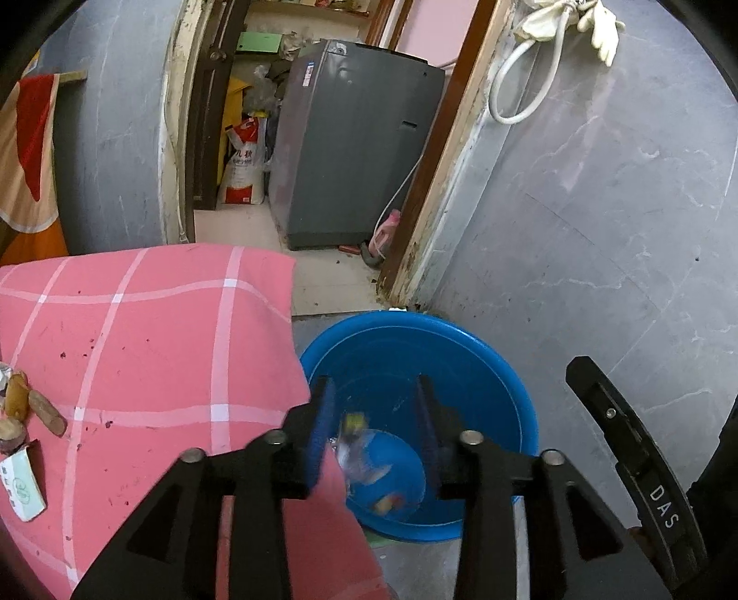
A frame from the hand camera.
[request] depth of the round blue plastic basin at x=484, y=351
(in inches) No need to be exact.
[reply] 14 in
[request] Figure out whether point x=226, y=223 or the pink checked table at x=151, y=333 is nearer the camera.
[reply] the pink checked table at x=151, y=333
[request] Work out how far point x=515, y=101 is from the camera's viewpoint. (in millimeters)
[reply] 552 mm
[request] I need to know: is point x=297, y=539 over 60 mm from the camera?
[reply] yep
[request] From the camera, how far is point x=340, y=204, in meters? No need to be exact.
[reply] 1.07 m
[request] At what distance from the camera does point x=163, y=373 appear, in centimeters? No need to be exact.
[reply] 13 cm
